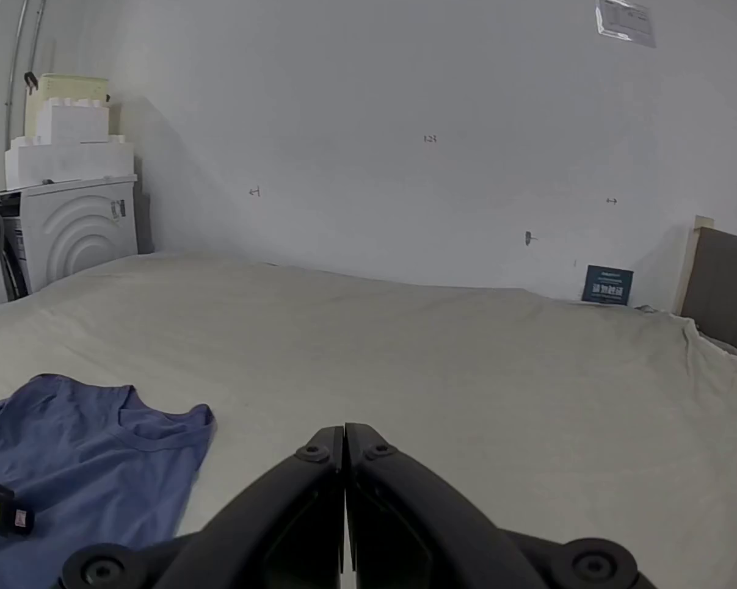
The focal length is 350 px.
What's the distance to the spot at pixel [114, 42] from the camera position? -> ~119.1 centimetres
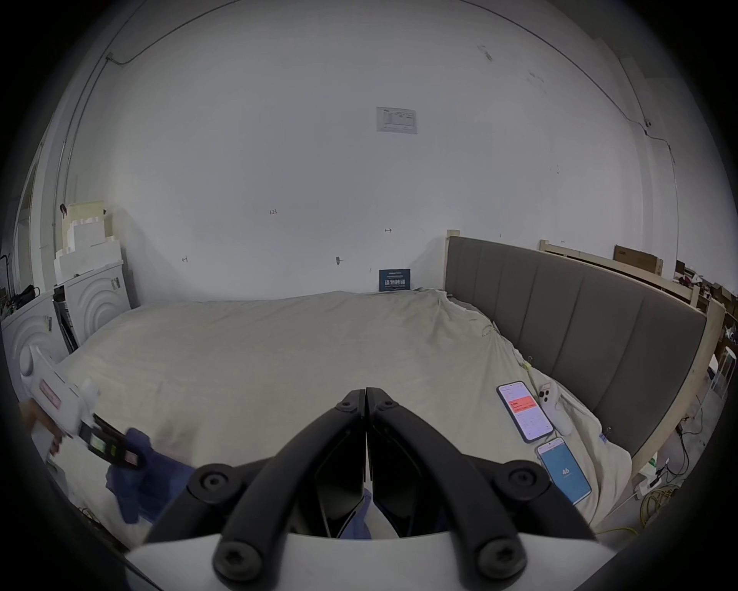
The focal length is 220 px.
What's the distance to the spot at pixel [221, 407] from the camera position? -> ~38.3 centimetres
